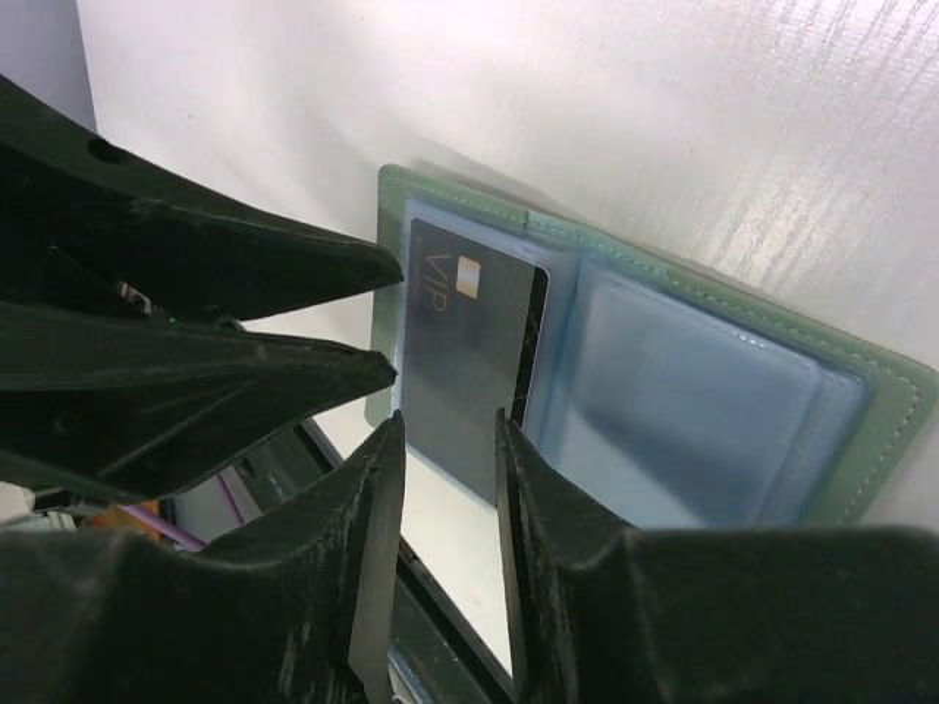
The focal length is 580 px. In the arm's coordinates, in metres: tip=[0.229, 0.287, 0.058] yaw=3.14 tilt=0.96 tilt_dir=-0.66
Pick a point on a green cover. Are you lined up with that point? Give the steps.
Green cover: at (901, 402)
Where the gripper would land if lowered straight down: (525, 400)
Error right in the picture ≈ 0.084 m
Error up in the picture ≈ 0.023 m
Picture right, in the arm's axes = (cos(yaw), sin(yaw)) = (cos(3.14), sin(3.14)) = (-1.000, 0.002)
Picture up, in the arm's axes = (-sin(yaw), cos(yaw)) = (-0.002, -1.000)
Move = error right · picture right + error up · picture up = 0.084 · (-1.000, 0.002) + 0.023 · (-0.002, -1.000) = (-0.084, -0.023) m
New position = tip + move = (0.229, 0.287) + (-0.084, -0.023) = (0.145, 0.264) m
Distance to move = √((-0.084)² + (-0.023)²) = 0.087 m
Lined up (within 0.02 m)? 0.087 ≥ 0.02, so no
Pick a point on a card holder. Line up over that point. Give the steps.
Card holder: at (702, 407)
Where the gripper would land if lowered straight down: (525, 400)
Error right in the picture ≈ 0.049 m
Error up in the picture ≈ 0.013 m
Picture right, in the arm's axes = (cos(yaw), sin(yaw)) = (cos(3.14), sin(3.14)) = (-1.000, 0.002)
Picture up, in the arm's axes = (-sin(yaw), cos(yaw)) = (-0.002, -1.000)
Move = error right · picture right + error up · picture up = 0.049 · (-1.000, 0.002) + 0.013 · (-0.002, -1.000) = (-0.049, -0.013) m
New position = tip + move = (0.229, 0.287) + (-0.049, -0.013) = (0.180, 0.274) m
Distance to move = √((-0.049)² + (-0.013)²) = 0.051 m
Lined up before the move (within 0.02 m)? 0.051 ≥ 0.02, so no
